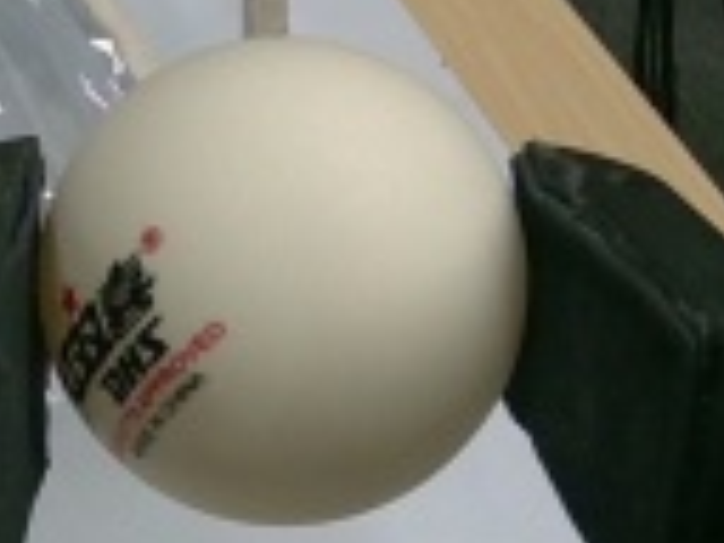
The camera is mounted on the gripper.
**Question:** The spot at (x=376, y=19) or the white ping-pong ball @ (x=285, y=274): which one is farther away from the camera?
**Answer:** The spot at (x=376, y=19).

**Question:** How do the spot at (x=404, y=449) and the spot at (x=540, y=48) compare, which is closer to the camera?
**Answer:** The spot at (x=404, y=449).

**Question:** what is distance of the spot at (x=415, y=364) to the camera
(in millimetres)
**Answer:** 85 millimeters.

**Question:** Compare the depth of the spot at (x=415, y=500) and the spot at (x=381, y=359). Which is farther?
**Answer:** The spot at (x=415, y=500).

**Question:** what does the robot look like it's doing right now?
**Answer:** gripping a ball between its jaws

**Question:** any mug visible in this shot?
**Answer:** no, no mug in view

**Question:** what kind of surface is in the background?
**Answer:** a plain white or light grey surface

